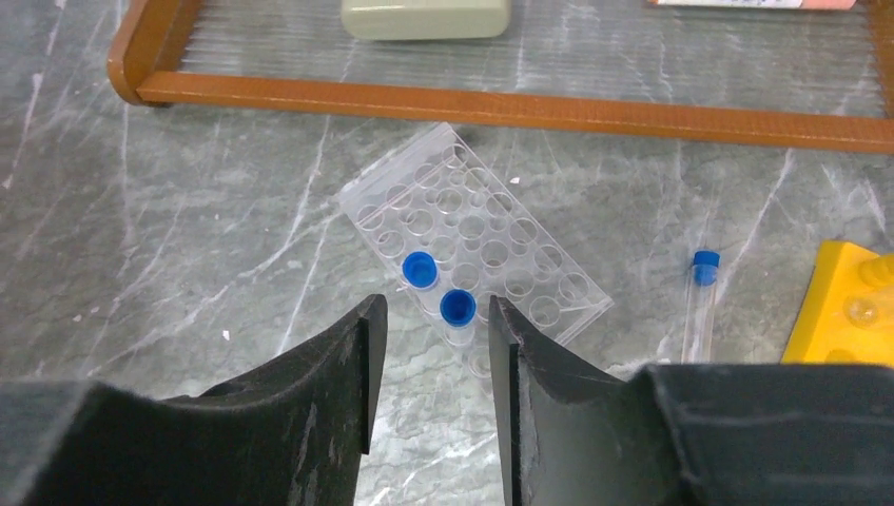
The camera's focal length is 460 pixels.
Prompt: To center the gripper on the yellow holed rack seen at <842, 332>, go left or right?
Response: right

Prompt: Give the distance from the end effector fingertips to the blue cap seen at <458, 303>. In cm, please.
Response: 2.2

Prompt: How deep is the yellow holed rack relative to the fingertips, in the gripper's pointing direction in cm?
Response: 3.4

